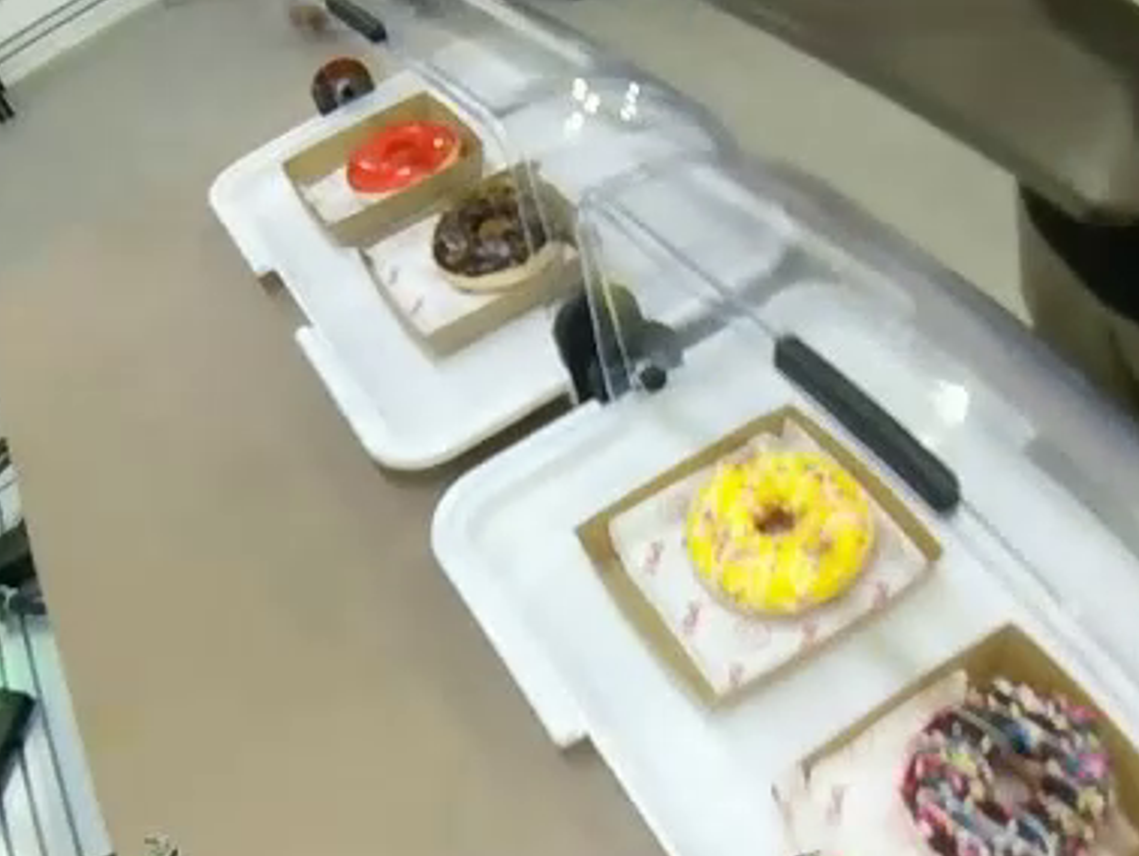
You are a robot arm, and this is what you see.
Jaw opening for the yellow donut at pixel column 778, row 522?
9.5 cm

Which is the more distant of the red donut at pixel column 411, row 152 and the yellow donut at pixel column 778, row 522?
the red donut

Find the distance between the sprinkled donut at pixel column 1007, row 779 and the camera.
41.2 cm

